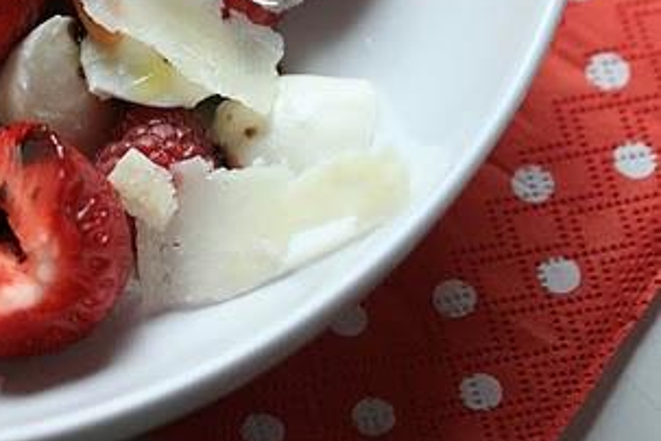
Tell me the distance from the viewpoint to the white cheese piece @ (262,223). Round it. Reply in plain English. Roughly 45 centimeters.
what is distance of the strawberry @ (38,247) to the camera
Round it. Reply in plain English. Somewhere near 43 centimeters.
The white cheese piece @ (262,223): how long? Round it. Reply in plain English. close to 4 centimeters
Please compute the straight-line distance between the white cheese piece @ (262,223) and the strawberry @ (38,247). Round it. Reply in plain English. roughly 4 centimeters
